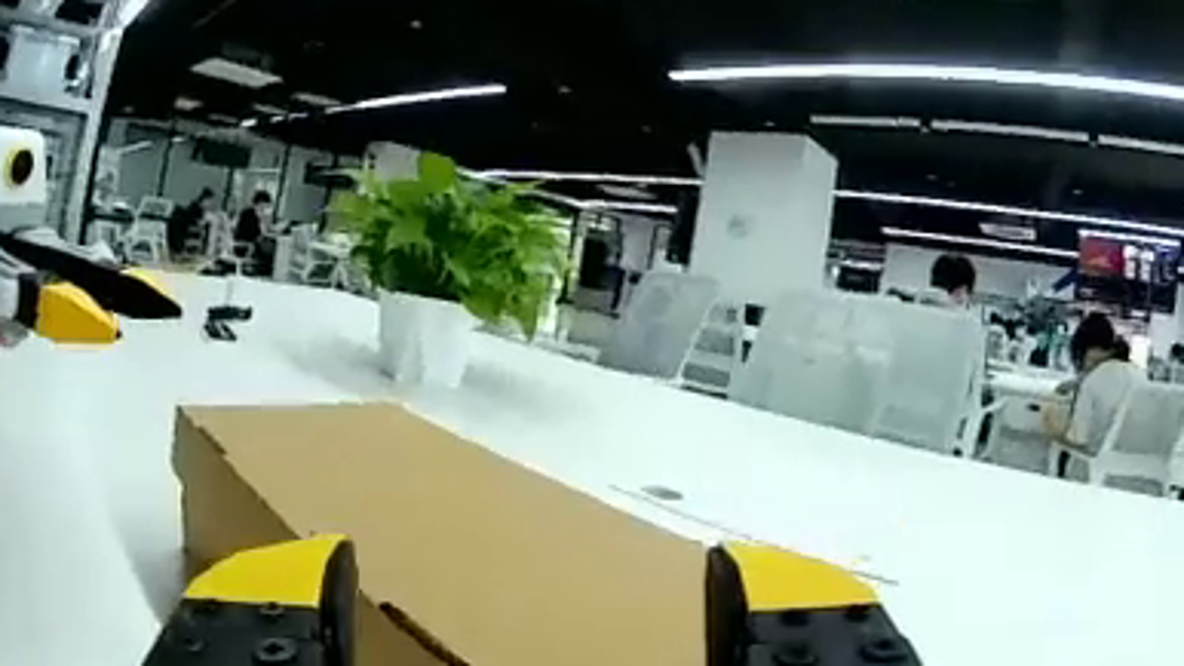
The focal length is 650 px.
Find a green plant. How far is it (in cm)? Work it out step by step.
Location: (446, 237)
Opposite edges: (347, 200), (562, 274)
Size in the image = sqrt((562 - 347)**2 + (274 - 200)**2) = 227 px
Real size ~ 33.9 cm
Depth = focal length * real size / size in the image = 650 * 33.9 / 227 = 97.1 cm
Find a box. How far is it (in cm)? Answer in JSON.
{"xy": [529, 627], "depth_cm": 18.5}
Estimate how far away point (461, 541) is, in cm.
24.5
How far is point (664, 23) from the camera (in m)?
3.759
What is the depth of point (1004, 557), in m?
0.438
